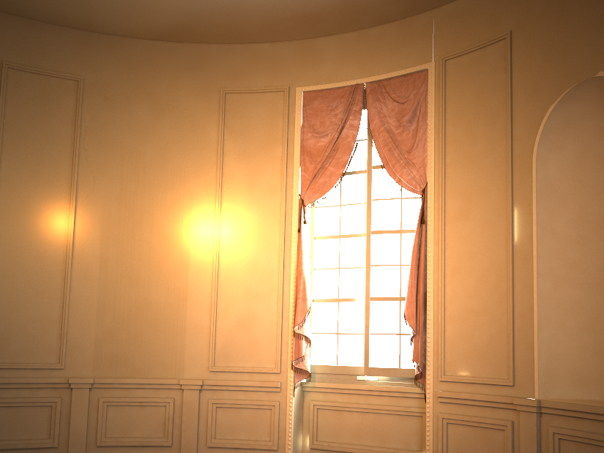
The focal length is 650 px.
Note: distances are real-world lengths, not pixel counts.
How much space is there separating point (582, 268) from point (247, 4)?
3676 millimetres

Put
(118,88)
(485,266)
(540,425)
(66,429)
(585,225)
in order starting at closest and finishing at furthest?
(540,425) → (585,225) → (485,266) → (66,429) → (118,88)

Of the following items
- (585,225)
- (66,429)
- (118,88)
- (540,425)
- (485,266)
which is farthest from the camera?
(118,88)

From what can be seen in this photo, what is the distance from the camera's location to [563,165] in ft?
16.2

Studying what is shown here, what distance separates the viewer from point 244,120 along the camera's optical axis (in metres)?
6.61

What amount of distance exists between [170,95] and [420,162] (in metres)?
2.64

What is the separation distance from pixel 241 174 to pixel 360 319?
1.86m

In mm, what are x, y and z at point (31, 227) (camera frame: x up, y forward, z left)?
(-13, 6144, 2509)

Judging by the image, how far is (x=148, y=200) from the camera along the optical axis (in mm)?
6480

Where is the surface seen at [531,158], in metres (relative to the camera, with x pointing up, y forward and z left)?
(0.52, 4.93, -1.75)

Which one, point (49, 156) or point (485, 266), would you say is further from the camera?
point (49, 156)

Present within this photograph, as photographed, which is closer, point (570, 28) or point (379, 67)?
point (570, 28)

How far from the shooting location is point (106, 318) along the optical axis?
621 centimetres

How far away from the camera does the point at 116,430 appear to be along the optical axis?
6052 millimetres

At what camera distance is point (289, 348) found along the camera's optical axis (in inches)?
239

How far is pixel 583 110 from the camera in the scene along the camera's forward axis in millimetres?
4822

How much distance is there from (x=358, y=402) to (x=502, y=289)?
182cm

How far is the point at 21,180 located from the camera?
20.3ft

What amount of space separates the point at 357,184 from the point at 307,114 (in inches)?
33.0

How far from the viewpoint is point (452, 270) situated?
537 cm

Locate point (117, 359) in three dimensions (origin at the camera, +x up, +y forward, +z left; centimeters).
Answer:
(-127, 617, 175)

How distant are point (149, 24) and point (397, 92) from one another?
2.47 meters

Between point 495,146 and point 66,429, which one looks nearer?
point 495,146
